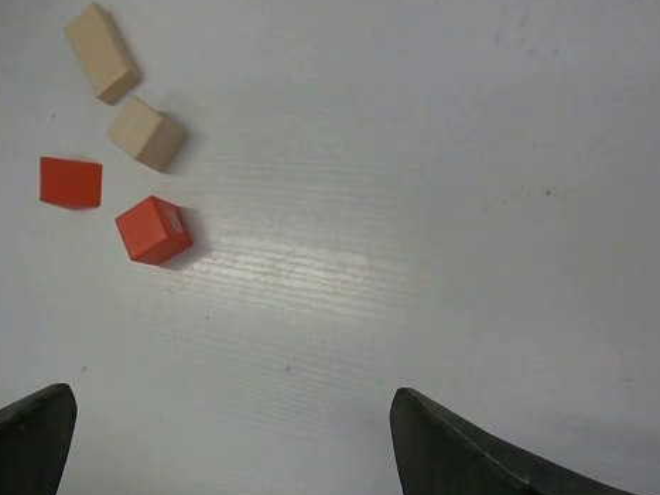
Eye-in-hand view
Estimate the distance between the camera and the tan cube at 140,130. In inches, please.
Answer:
roughly 12.8 in
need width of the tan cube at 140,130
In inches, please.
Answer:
roughly 1.6 in
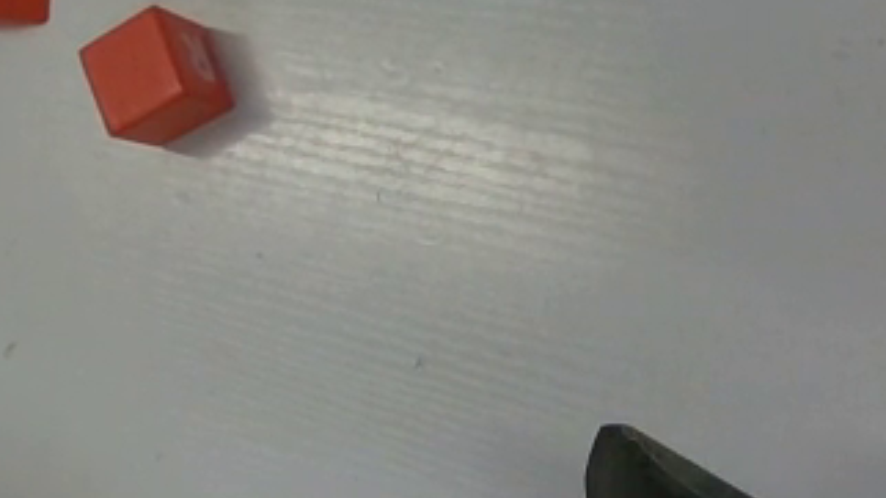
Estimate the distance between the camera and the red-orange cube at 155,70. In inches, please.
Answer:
roughly 12.1 in
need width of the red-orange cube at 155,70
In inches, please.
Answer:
roughly 1.5 in
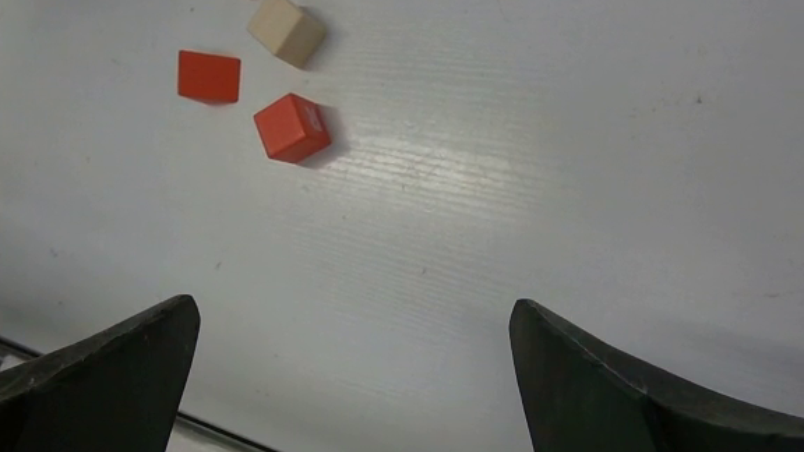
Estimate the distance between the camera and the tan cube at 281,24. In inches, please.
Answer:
roughly 12.4 in
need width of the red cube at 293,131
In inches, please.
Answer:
roughly 1.6 in
